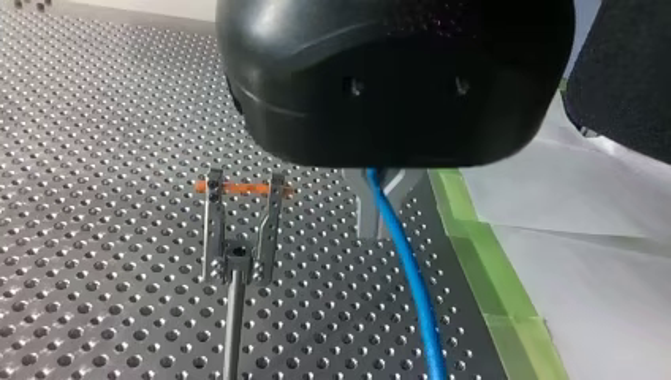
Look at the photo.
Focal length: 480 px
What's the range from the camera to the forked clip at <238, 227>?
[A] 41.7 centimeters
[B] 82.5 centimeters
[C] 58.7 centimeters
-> A
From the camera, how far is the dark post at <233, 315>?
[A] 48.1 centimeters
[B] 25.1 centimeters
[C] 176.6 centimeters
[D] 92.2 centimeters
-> B
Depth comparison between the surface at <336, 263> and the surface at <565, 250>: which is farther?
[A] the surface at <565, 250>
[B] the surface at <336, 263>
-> A
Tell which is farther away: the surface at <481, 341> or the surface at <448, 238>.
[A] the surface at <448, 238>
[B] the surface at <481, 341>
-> A
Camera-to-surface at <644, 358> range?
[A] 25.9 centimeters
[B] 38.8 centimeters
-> B
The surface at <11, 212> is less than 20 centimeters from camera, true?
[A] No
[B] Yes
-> A
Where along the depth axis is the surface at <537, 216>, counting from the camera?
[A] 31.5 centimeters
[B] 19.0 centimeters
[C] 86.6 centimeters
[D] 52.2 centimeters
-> D
